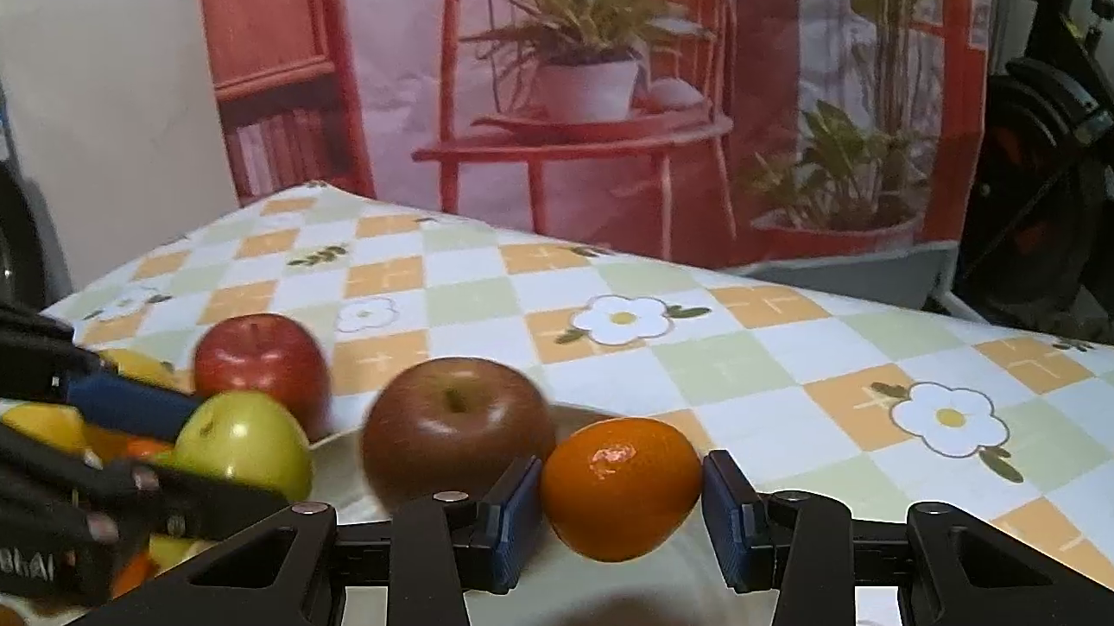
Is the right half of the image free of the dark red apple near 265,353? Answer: Yes.
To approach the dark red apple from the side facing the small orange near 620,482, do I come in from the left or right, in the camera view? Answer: Right.
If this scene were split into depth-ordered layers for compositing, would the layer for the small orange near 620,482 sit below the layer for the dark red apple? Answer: No.
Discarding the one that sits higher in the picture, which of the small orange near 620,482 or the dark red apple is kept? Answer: The small orange.
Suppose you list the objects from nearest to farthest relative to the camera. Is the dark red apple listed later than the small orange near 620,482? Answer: Yes.
